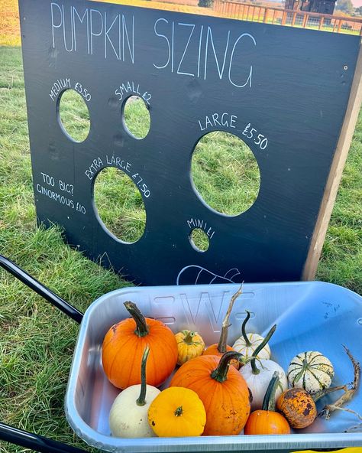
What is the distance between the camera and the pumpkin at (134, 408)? 1.71 m.
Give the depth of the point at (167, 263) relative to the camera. 2.44 m.
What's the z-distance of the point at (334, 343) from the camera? 2.04 m.
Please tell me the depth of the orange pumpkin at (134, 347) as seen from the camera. 1.85 m.
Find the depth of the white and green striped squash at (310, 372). 1.89 m.
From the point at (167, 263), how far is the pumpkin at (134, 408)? 0.79 m.
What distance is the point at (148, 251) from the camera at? 2.48 m.
